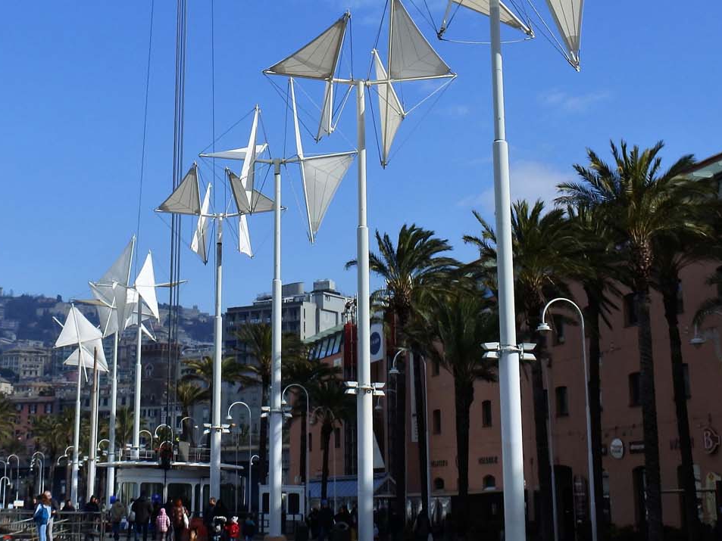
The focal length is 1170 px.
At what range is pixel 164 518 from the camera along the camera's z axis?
3191 cm

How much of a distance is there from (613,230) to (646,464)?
6812mm

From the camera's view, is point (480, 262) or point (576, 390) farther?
point (576, 390)

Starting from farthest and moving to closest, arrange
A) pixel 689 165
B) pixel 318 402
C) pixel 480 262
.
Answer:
pixel 318 402
pixel 480 262
pixel 689 165

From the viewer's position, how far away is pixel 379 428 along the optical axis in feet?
227

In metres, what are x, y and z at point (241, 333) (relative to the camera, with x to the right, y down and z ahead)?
(-6.51, 3.43, 63.58)

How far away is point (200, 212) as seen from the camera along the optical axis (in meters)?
46.1

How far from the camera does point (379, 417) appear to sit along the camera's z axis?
7091cm

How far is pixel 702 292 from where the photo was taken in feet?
136

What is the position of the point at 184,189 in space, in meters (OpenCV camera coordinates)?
(-6.92, -3.19, 45.64)

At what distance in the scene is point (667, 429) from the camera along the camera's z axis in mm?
43051

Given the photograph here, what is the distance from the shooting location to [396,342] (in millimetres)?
41409

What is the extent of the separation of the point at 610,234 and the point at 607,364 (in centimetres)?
1360

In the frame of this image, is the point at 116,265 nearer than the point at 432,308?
No

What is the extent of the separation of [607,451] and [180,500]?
72.3 feet

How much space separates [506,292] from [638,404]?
2623 cm

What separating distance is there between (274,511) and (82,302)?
1576 inches

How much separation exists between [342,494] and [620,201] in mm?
31668

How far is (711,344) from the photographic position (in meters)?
41.3

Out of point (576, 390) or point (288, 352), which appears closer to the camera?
point (576, 390)

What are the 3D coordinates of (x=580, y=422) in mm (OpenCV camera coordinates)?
(8808, 6156, 48651)

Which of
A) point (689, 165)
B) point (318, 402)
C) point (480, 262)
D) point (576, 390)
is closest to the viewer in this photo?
point (689, 165)

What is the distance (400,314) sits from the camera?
42.3 m
